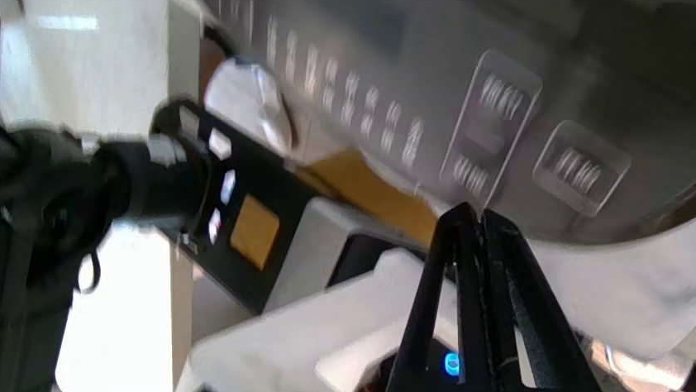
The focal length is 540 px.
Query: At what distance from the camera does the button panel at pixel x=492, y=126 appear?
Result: Looking through the camera, the button panel at pixel x=492, y=126 is about 15.3 centimetres away.
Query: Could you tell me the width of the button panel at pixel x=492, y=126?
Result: Side to side, the width of the button panel at pixel x=492, y=126 is about 1.9 centimetres.
